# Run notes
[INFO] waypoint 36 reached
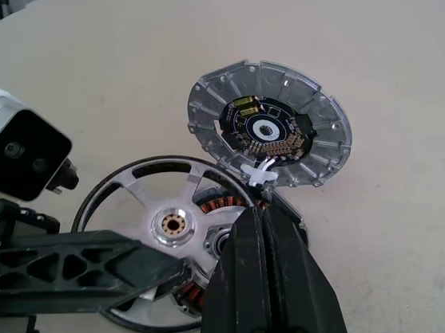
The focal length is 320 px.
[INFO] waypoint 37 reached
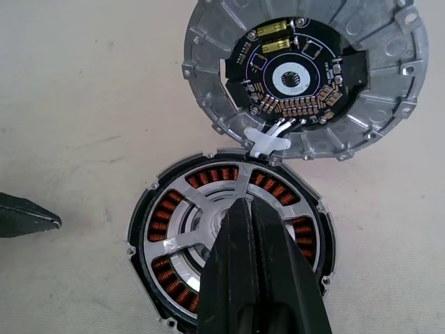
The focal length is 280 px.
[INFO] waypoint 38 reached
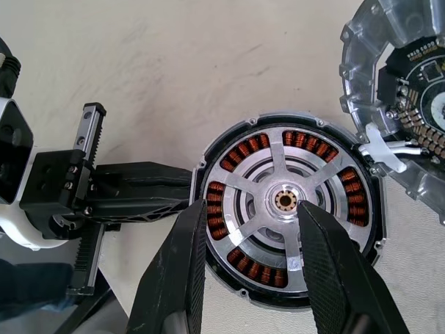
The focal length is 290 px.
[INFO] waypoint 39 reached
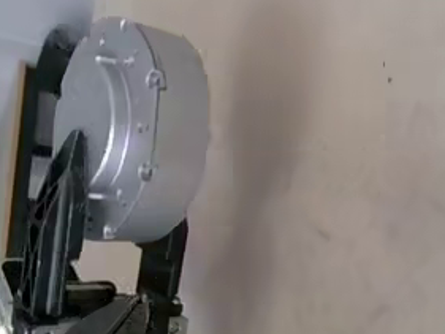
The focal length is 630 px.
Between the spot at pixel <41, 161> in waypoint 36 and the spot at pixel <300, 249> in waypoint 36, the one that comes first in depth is the spot at pixel <300, 249> in waypoint 36.
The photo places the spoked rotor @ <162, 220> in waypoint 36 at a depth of 13.6 centimeters.
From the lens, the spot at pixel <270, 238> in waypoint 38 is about 12.3 centimeters away.
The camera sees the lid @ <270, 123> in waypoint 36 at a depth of 15.9 centimeters.
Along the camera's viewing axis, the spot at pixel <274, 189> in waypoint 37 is 13.5 centimeters out.
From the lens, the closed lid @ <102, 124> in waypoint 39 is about 23.2 centimeters away.
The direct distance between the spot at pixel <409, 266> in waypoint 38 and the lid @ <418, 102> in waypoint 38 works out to 9.4 centimeters.
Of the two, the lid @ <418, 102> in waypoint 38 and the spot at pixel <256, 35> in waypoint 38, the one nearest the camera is the lid @ <418, 102> in waypoint 38.
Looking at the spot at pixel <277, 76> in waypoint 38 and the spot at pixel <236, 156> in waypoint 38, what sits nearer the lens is the spot at pixel <236, 156> in waypoint 38.
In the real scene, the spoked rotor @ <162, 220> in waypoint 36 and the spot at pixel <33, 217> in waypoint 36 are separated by 5.8 centimeters, point to point.
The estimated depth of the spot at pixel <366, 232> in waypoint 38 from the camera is 11.6 centimeters.
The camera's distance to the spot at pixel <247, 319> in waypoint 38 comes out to 17.1 centimeters.
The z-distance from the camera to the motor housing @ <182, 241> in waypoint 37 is 11.5 centimeters.
